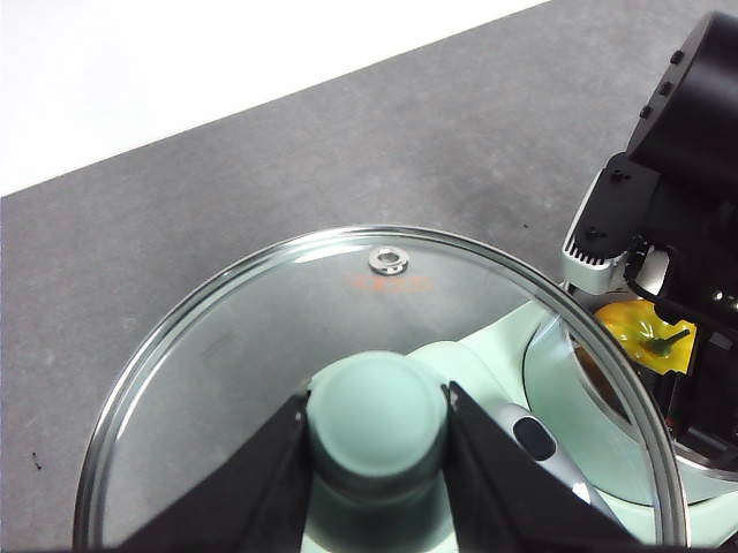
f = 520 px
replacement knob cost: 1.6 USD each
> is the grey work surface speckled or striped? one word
Speckled
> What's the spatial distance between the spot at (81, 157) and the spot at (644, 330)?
20.8 in
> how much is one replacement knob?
1.6 USD
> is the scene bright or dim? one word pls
Bright
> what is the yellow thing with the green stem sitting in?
It's inside the round mint-green pot on the right.
